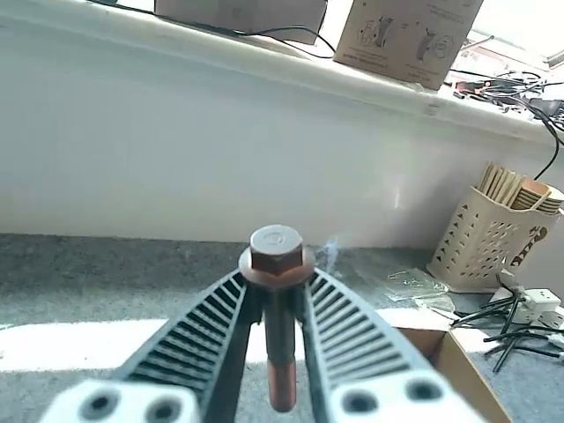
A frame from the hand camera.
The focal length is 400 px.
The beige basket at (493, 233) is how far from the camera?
roughly 580 mm

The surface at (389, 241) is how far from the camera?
roughly 685 mm

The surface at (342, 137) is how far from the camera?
roughly 543 mm

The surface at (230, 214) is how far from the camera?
roughly 548 mm

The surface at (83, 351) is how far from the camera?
roughly 351 mm

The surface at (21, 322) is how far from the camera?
roughly 360 mm

